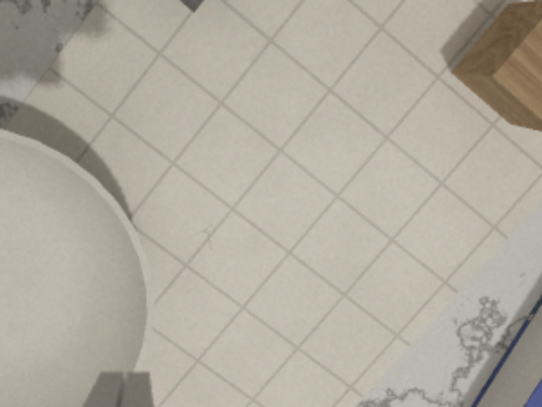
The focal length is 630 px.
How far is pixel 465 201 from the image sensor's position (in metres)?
0.31

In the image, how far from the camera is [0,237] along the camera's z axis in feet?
0.89

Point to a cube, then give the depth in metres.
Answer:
[539,66], 0.256 metres

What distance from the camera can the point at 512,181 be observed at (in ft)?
1.01

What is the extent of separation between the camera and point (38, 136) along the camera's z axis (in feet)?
0.88

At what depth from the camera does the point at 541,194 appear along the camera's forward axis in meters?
0.31

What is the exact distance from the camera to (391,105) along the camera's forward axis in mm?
290

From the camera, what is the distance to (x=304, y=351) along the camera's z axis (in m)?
0.31
